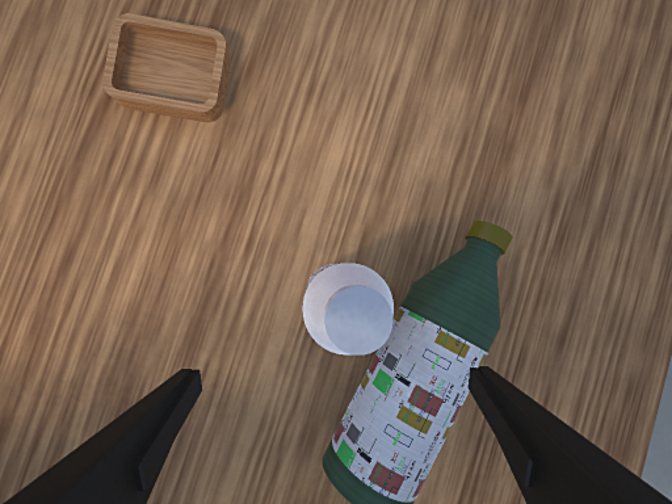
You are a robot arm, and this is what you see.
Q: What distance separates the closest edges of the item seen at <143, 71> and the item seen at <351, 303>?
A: 0.15 m
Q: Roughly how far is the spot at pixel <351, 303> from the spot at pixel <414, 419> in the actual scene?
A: 0.12 m
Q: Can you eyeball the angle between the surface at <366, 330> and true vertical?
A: 90 deg
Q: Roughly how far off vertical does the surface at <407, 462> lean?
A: 82 deg
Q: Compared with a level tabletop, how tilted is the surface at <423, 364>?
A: 24 deg
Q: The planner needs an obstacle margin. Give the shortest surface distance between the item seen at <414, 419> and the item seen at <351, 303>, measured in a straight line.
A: 0.02 m
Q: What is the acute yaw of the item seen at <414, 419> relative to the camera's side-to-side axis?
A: 62 deg
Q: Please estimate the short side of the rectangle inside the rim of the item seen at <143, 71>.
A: 0.05 m
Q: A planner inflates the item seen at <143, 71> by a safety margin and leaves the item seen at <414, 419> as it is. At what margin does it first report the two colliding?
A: 0.20 m
